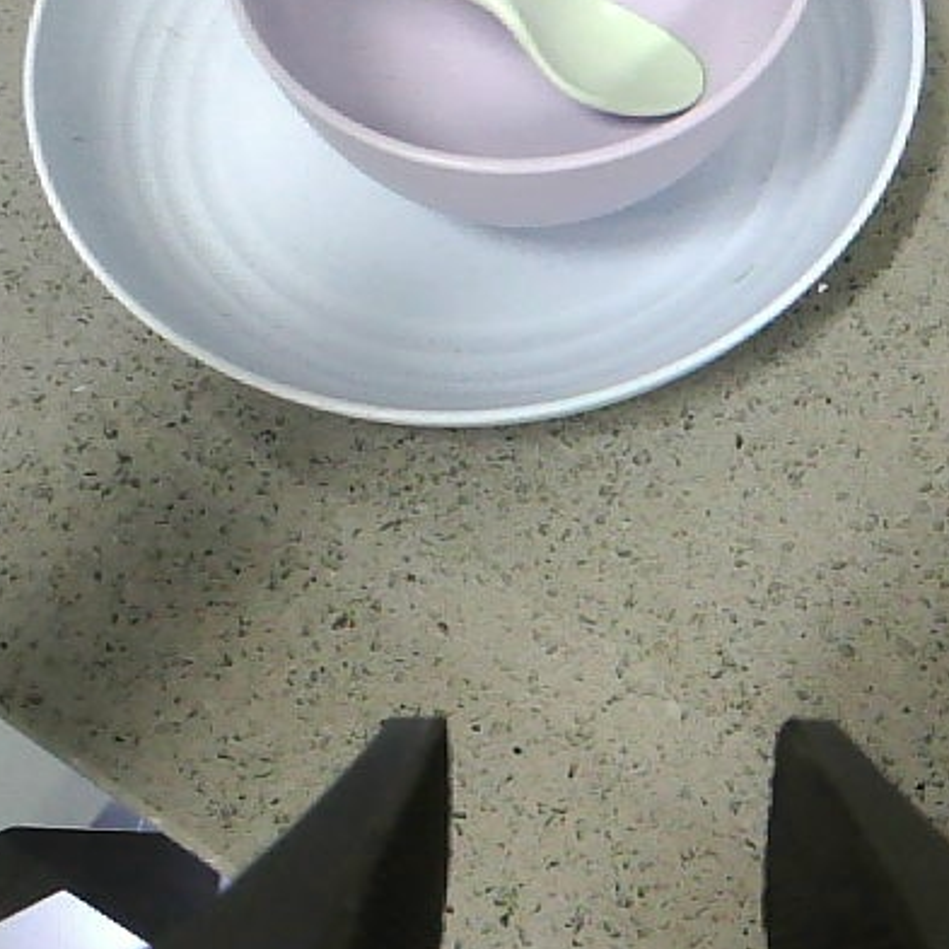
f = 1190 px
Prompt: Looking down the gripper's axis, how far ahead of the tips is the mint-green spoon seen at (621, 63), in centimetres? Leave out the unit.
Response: 23.7

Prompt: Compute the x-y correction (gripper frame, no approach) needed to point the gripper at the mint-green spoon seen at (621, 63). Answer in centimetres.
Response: right: 0.3; up: 6.8

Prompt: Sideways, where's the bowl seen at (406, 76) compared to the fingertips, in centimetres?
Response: left: 5.4

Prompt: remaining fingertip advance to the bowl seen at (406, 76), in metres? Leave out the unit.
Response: 0.237

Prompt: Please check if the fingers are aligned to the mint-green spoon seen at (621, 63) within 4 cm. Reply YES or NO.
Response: NO.

